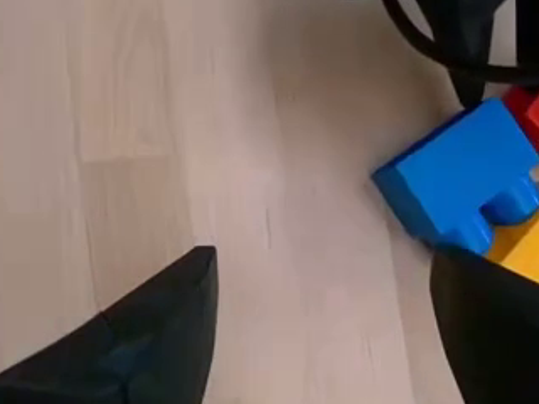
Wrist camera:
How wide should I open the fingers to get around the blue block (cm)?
about 6.9 cm
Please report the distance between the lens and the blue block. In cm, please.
about 24.5 cm
